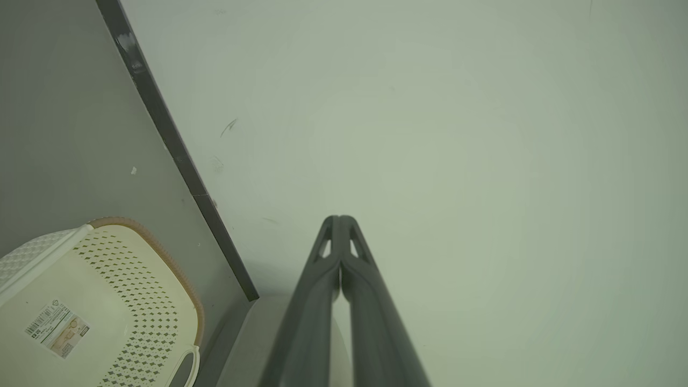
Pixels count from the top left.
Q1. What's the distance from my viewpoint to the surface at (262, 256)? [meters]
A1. Somewhere near 0.772 m.

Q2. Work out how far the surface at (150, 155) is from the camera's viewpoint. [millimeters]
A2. 565 mm or so.

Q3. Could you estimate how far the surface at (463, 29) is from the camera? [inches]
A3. 17.0 in or so.

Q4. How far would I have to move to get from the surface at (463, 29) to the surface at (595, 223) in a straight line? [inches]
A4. Somewhere around 20.4 in.

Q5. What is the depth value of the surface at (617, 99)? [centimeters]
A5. The surface at (617, 99) sits about 43.9 cm away.

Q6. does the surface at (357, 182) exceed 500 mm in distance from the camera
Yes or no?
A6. Yes.

